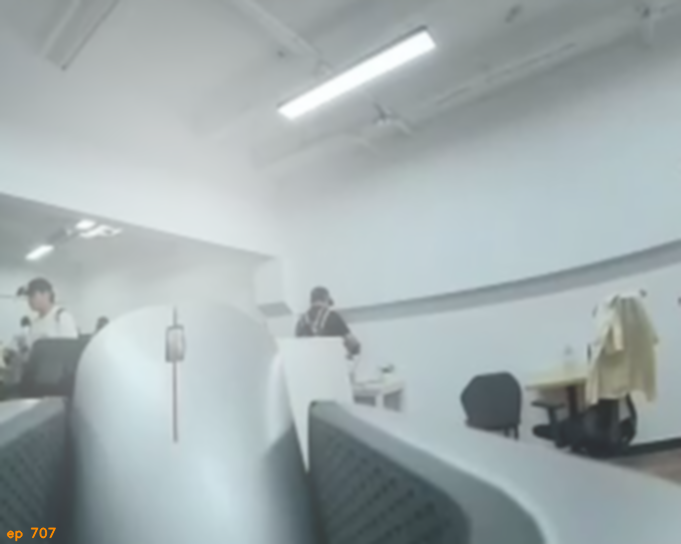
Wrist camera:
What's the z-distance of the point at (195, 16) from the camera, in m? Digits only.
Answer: 2.48
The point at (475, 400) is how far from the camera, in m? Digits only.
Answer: 3.24
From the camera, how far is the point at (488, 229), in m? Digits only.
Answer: 3.78
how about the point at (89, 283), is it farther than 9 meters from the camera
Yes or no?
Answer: No
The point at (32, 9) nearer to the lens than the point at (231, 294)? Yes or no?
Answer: Yes
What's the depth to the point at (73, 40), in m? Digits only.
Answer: 2.21
